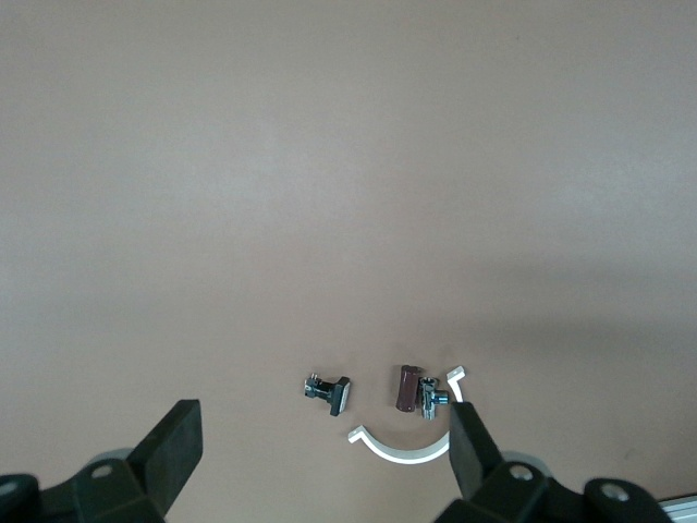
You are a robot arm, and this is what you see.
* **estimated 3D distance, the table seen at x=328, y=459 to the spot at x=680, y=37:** 75.5 centimetres
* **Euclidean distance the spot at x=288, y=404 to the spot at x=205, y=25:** 56.9 centimetres
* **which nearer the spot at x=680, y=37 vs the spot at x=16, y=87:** the spot at x=680, y=37
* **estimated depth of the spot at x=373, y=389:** 63.3 centimetres
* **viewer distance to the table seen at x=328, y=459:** 65.3 centimetres
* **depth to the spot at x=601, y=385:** 59.8 centimetres
